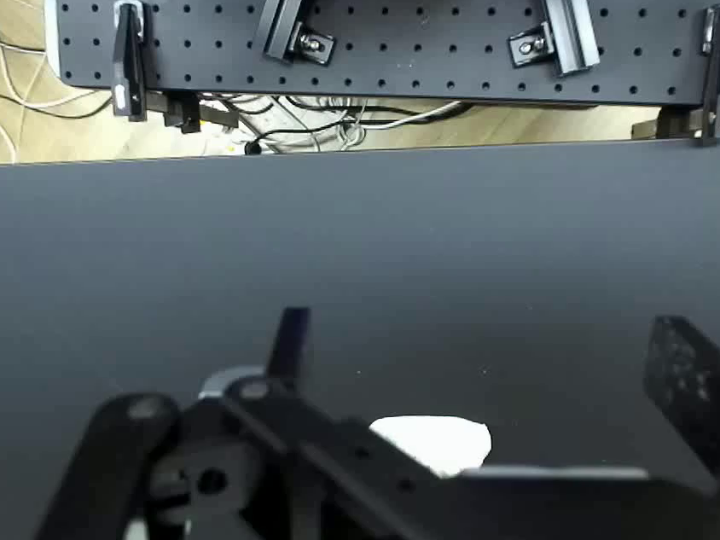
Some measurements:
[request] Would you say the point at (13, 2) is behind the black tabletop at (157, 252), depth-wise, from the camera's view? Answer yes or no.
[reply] Yes.
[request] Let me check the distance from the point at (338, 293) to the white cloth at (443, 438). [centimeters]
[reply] Approx. 17.2 centimeters.
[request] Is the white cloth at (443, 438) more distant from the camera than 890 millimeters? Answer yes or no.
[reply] No.
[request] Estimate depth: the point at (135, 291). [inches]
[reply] Approx. 25.3 inches.
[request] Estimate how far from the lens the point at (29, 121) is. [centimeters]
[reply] Approx. 149.5 centimeters.
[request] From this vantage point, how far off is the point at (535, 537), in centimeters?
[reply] Approx. 7.5 centimeters.
